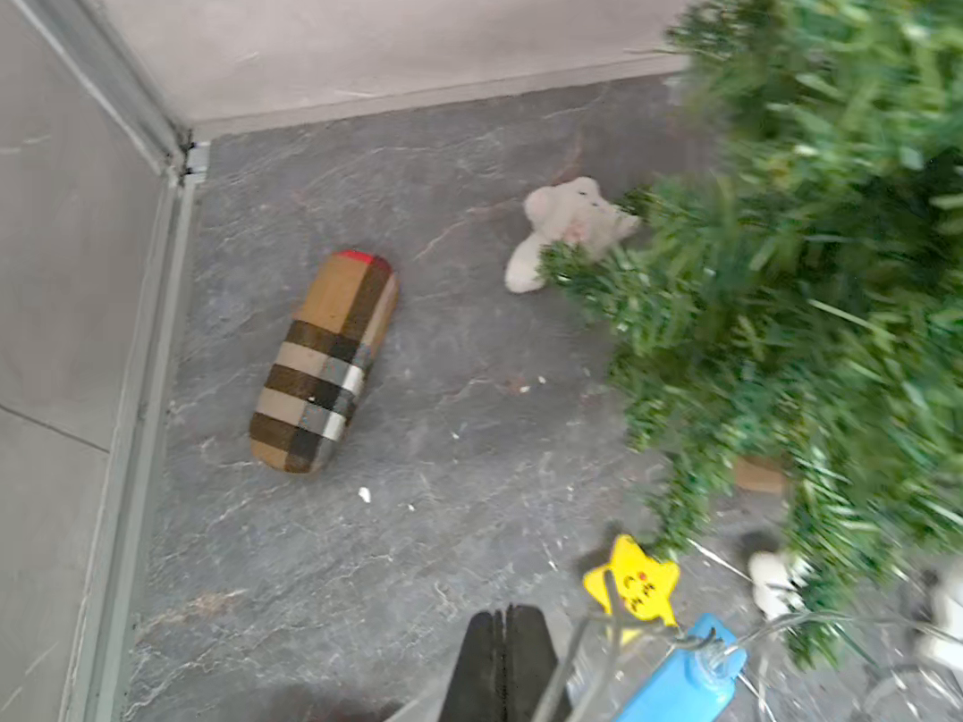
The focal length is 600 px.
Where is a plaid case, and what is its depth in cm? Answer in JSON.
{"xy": [339, 324], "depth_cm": 43.0}
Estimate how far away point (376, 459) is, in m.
0.423
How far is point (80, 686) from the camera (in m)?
0.401
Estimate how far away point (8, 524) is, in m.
0.391
